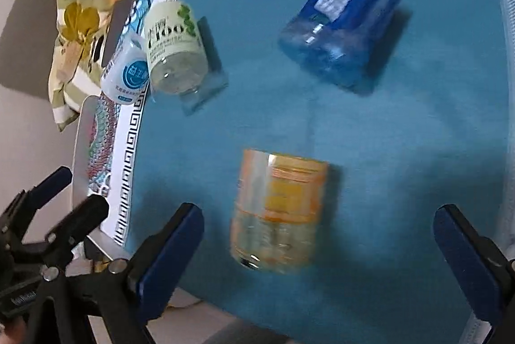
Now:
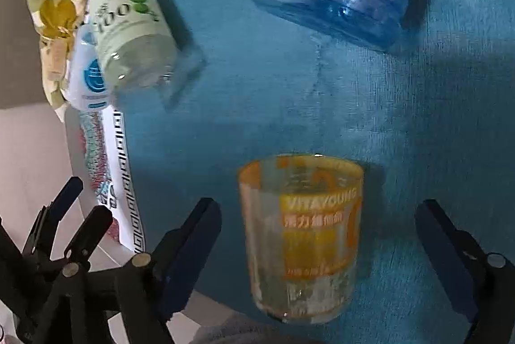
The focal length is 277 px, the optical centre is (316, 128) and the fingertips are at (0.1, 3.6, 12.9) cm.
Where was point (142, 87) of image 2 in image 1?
[174, 92]
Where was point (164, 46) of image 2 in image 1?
[200, 64]
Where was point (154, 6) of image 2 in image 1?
[197, 33]
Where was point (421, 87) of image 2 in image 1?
[375, 118]
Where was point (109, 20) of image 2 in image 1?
[166, 32]
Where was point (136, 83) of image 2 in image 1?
[172, 87]
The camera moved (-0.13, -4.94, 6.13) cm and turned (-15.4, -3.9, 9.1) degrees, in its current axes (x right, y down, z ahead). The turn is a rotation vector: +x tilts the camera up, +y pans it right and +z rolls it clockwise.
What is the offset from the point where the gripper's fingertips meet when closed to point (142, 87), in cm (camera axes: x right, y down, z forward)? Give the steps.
Same point in image 1: (174, 92)
Lens distortion: too large to triangulate
Depth ~ 18.0 cm
Right of the camera ~ -13.3 cm
Down from the camera ~ -3.1 cm
Offset = (right, down, depth) - fingertips = (-13.3, -3.1, 18.0) - (0.1, 3.6, 12.9) = (-13.4, -6.7, 5.1) cm
Between the fingers? no
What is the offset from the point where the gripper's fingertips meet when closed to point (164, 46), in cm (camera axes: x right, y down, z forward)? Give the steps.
Same point in image 1: (200, 64)
Lens distortion: too large to triangulate
Depth ~ 16.8 cm
Right of the camera ~ -10.7 cm
Down from the camera ~ -5.8 cm
Offset = (right, down, depth) - fingertips = (-10.7, -5.8, 16.8) - (0.1, 3.6, 12.9) = (-10.8, -9.4, 3.9) cm
Between the fingers? no
